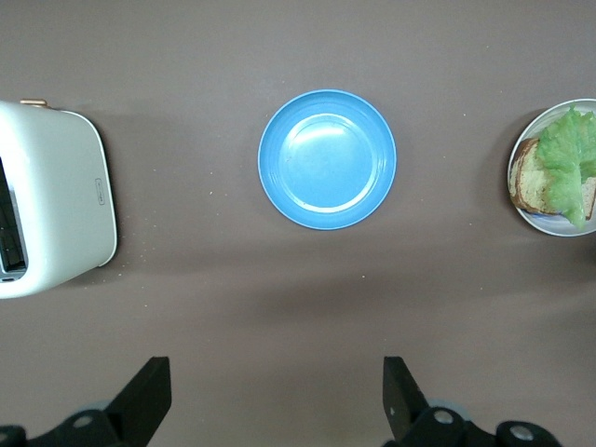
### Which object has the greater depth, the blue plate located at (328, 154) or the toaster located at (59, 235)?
The blue plate

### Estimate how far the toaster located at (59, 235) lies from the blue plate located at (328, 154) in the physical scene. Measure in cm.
Around 36.1 centimetres

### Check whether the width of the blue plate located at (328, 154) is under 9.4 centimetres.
No

